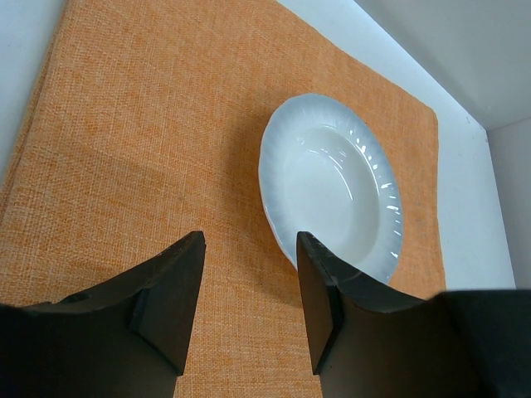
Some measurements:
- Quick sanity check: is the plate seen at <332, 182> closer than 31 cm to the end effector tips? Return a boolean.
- true
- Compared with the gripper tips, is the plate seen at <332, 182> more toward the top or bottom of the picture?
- top
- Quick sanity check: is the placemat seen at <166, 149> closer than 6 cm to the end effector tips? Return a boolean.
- false
